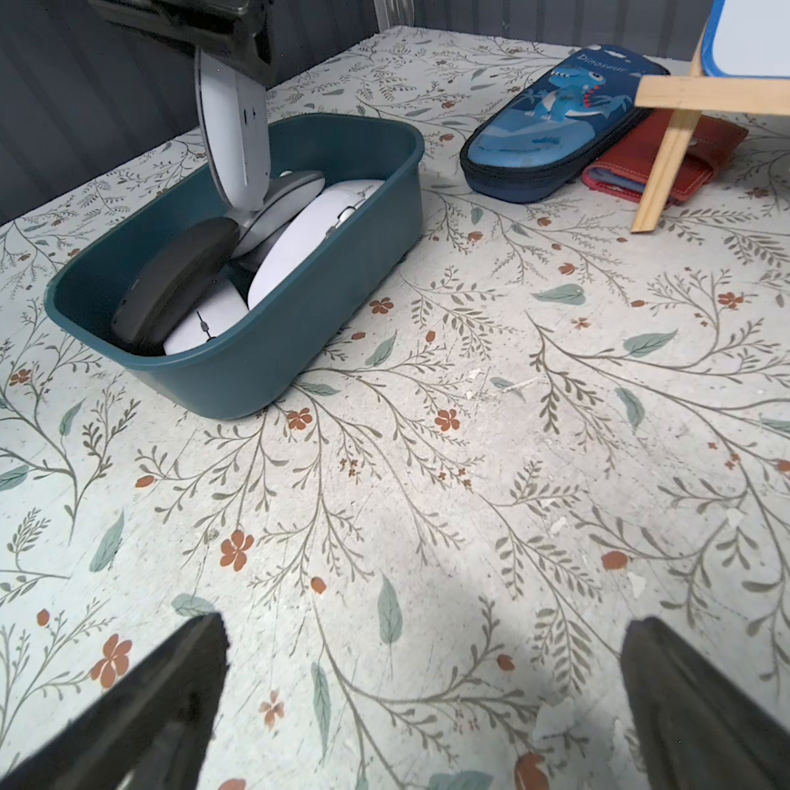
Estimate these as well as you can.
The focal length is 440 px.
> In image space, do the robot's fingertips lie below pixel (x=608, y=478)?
yes
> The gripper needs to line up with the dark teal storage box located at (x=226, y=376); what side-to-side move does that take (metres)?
left: 0.108m
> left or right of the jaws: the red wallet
right
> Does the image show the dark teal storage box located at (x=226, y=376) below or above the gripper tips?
above
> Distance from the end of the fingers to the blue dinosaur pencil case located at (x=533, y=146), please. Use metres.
0.338m
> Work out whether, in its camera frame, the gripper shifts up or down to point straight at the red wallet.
up
